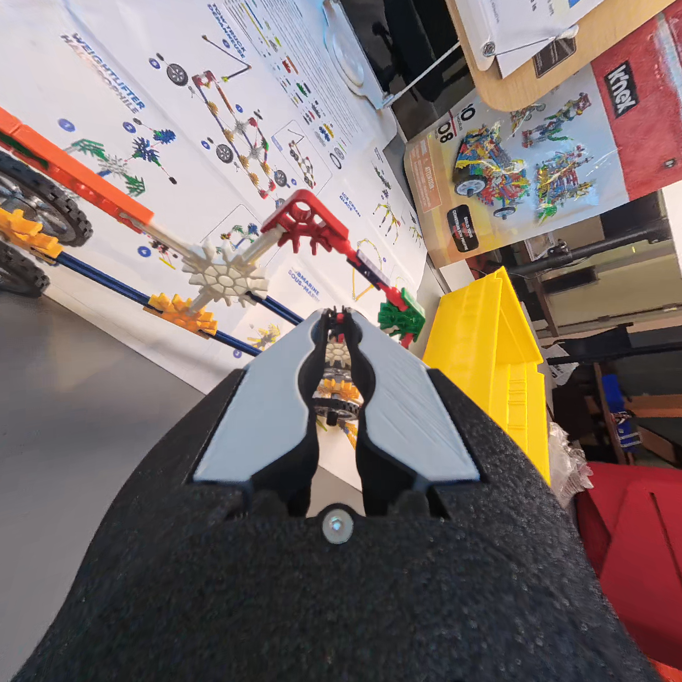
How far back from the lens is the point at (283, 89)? 30 cm from the camera.
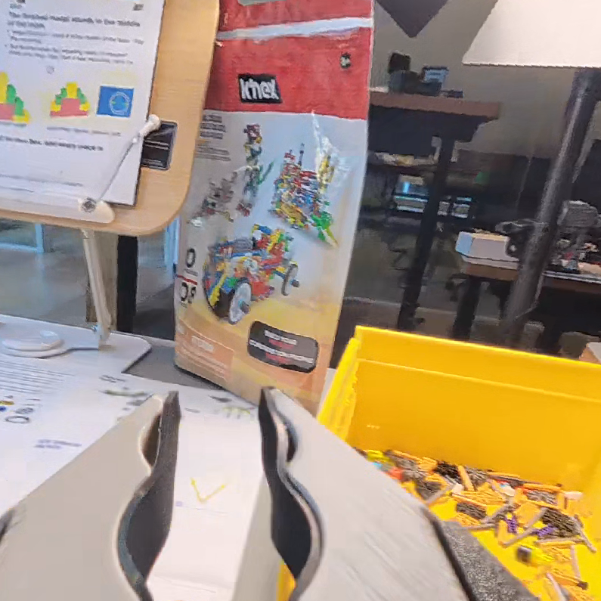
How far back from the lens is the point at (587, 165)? 278 cm from the camera.
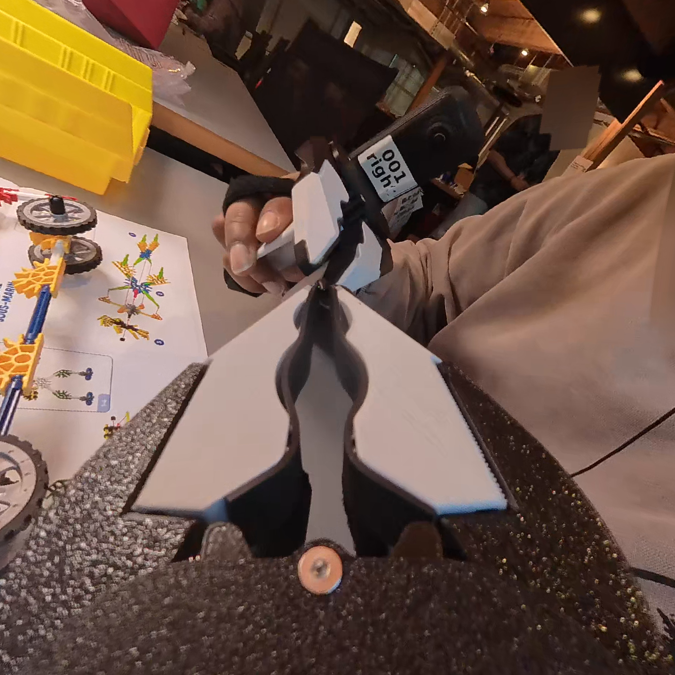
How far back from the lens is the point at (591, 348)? 26 cm from the camera.
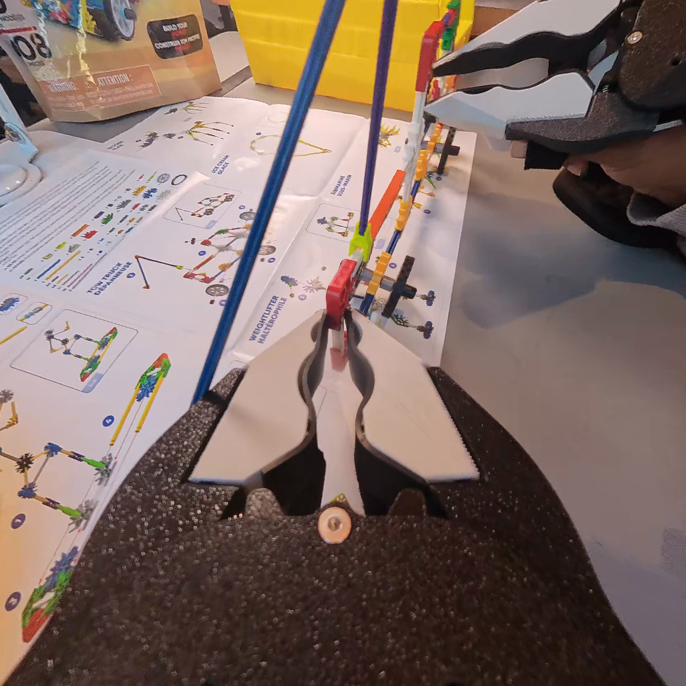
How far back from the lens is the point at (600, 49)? 18 cm from the camera.
